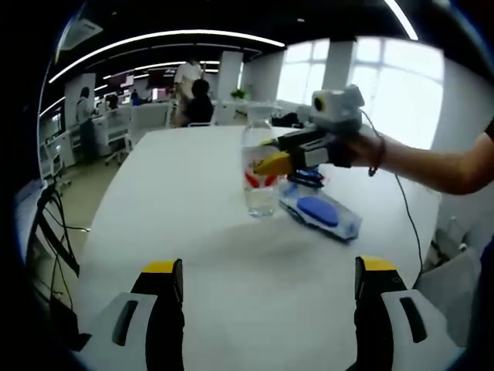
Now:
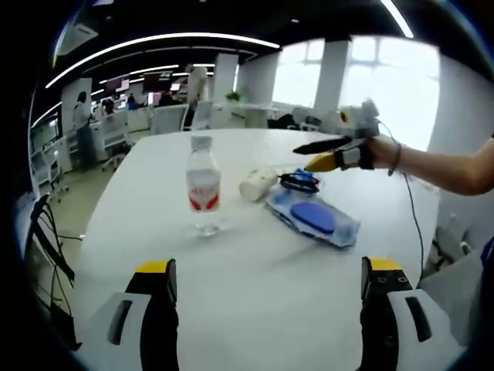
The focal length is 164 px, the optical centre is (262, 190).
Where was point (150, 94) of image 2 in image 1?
[155, 90]
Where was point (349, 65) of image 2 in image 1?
[354, 65]
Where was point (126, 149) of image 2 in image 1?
[129, 144]
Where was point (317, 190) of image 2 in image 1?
[322, 185]
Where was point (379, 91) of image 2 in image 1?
[383, 92]
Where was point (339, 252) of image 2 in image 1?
[342, 244]
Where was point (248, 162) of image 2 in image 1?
hidden
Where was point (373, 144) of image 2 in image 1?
moved
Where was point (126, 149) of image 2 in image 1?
[128, 144]
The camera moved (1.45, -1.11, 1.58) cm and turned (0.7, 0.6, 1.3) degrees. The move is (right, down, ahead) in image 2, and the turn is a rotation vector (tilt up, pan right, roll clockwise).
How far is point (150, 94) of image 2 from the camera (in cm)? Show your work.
Match in image 1: (155, 90)
Lens distortion: too large to triangulate
Depth ≈ 217.0 cm
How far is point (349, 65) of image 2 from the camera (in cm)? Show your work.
Match in image 1: (354, 65)
Lens distortion: too large to triangulate
Depth ≈ 197.1 cm
